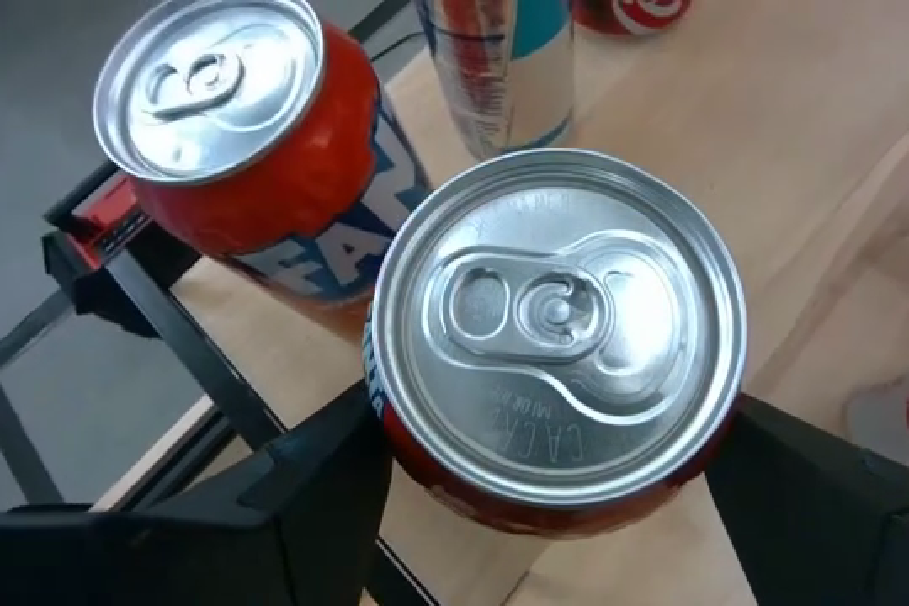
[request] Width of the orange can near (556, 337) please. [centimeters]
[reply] 5.7
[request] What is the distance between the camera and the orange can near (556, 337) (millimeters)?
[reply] 84
